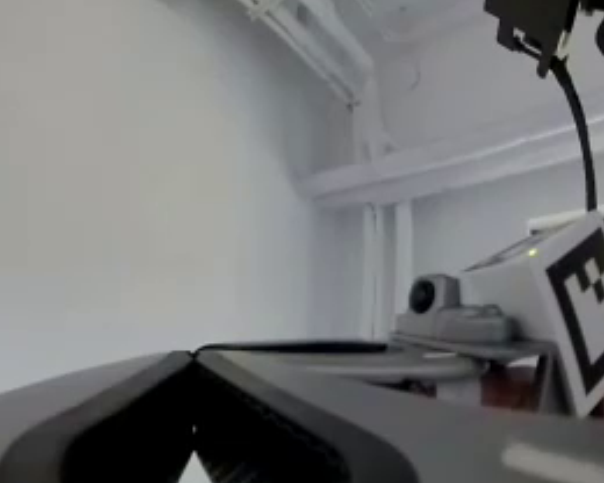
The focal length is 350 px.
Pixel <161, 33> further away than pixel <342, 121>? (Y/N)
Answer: N
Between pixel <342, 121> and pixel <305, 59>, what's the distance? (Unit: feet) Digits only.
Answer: 1.9
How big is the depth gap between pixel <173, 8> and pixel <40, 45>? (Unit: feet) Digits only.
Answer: 1.7
